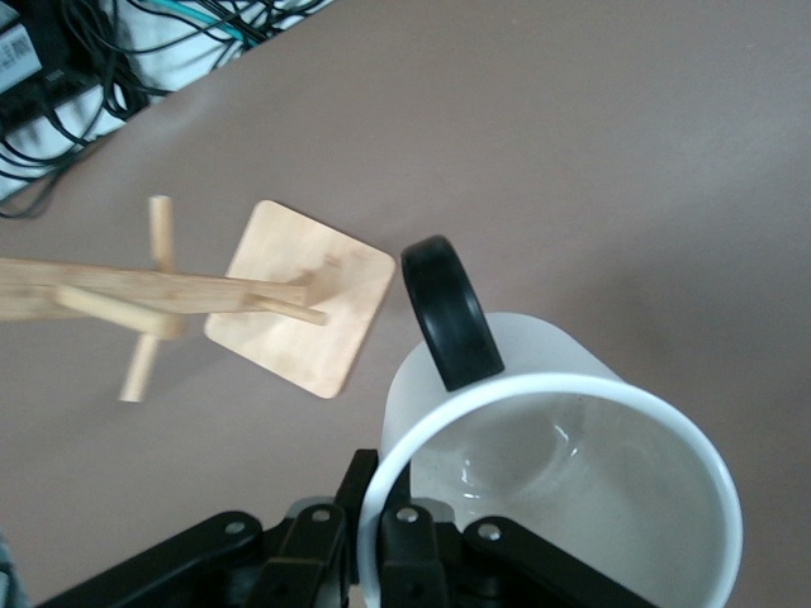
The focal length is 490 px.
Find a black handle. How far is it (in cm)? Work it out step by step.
Position in the image: (449, 313)
Edge pixels: (420, 242), (476, 380)
Size in pixels = sqrt((476 - 420)^2 + (380 - 242)^2) = 149 px
True size: about 3.8 cm
Distance from the camera = focal length * true size / size in pixels = 490 * 3.8 / 149 = 12.5 cm
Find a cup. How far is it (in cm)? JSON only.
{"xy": [511, 423], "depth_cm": 20.2}
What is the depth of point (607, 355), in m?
0.467
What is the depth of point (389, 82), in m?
0.500
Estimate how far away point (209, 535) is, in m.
0.109
